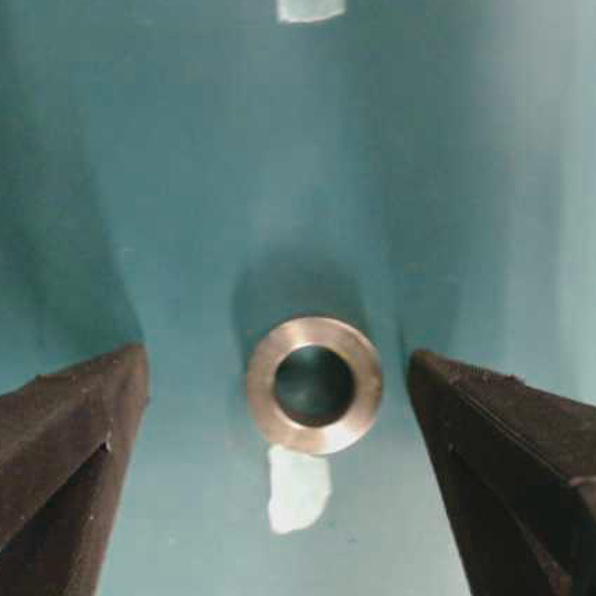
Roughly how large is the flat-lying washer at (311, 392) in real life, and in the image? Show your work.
Physical size ≈ 2.5 cm
Endpoints: (297, 450), (330, 319)
Apparent size = √((330 - 297)² + (450 - 319)²) = 135 px
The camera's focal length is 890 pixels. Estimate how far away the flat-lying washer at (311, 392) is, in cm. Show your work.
Depth = focal length · physical size / apparent size = 890 · 2.5 / 135 = 16.5 cm
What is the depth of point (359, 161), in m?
0.164
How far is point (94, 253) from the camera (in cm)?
16.5
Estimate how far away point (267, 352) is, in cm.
16.1
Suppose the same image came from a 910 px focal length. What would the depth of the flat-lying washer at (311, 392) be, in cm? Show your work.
Depth = focal length · physical size / apparent size = 910 · 2.5 / 135 = 16.9 cm
